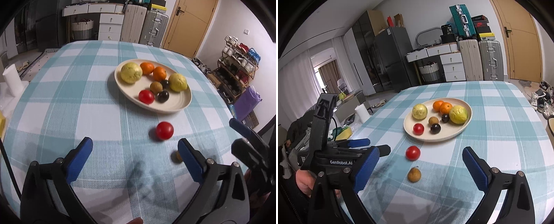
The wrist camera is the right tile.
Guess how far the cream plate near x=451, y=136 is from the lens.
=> 23.3 centimetres
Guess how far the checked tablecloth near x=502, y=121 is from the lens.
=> 23.5 centimetres
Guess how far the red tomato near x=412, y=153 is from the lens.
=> 22.5 centimetres
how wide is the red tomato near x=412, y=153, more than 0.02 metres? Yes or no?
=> Yes
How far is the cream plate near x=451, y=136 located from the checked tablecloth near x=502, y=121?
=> 16.7 centimetres
